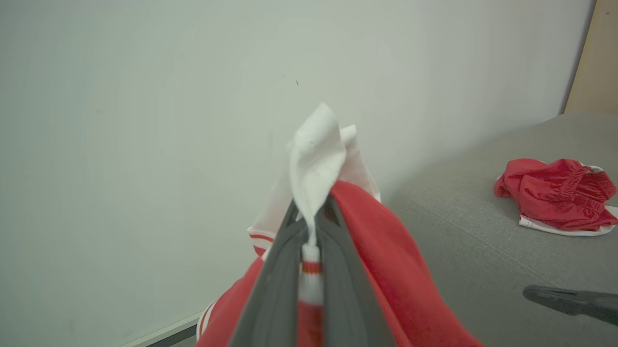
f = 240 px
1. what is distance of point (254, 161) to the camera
About 20.3 in
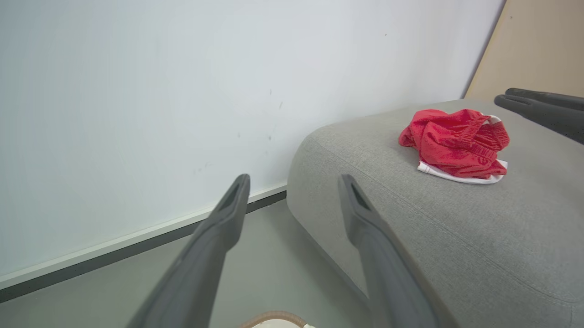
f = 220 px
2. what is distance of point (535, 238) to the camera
About 11.0 in
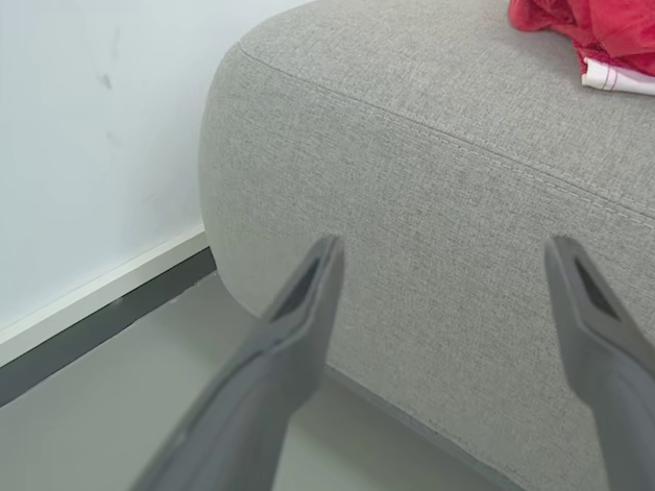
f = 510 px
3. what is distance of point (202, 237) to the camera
About 23.4 in
